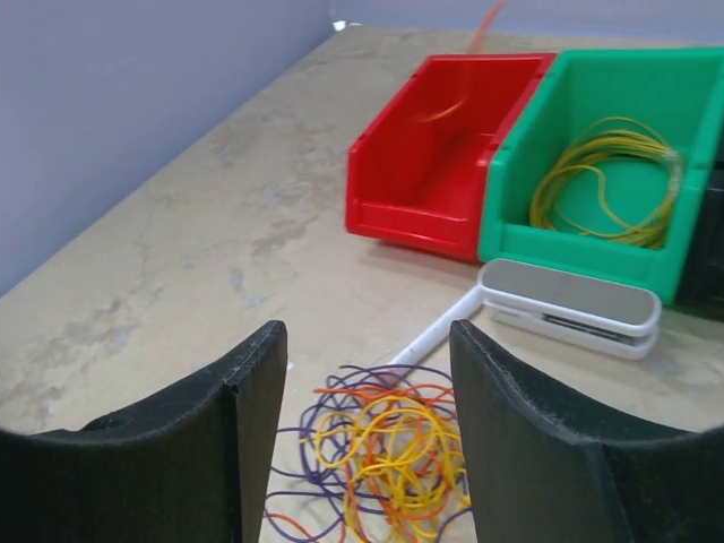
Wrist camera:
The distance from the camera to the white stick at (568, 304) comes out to 0.282 m.
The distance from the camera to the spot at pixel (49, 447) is 0.043 m.
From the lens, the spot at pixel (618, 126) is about 0.393 m away.
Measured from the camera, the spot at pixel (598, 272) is 0.293 m away.
